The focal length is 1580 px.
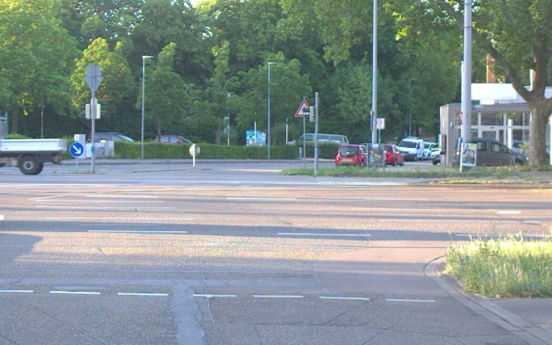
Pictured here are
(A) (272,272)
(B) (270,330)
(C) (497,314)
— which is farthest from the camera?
(A) (272,272)

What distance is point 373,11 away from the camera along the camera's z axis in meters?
70.7

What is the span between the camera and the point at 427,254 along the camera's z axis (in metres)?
22.3

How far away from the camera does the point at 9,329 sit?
13043 mm

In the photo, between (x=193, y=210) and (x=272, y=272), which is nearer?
(x=272, y=272)

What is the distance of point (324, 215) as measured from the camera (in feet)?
96.8

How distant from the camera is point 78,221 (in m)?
27.0

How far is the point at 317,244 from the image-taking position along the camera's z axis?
77.5ft

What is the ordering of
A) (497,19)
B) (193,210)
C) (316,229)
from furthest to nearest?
(497,19) > (193,210) > (316,229)

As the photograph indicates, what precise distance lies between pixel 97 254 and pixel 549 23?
148 ft

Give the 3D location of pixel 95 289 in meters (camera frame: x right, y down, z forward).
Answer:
(-1.88, 1.21, 16.42)

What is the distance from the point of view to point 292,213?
2993 cm

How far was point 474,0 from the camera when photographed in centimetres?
7194

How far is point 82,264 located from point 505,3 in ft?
150

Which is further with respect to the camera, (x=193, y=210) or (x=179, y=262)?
(x=193, y=210)

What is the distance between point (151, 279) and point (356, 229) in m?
9.52

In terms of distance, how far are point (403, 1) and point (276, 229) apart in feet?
159

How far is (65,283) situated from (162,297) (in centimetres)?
138

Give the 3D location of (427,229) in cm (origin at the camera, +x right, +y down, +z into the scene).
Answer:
(254, 95, 2654)

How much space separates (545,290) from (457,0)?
2160 inches

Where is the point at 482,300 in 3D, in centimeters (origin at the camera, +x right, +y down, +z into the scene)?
(216, 133, 1669)

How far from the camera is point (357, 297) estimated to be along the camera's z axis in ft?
53.7

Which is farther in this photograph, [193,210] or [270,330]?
[193,210]
